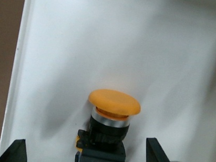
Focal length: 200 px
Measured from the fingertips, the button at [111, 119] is 1.3 in away.
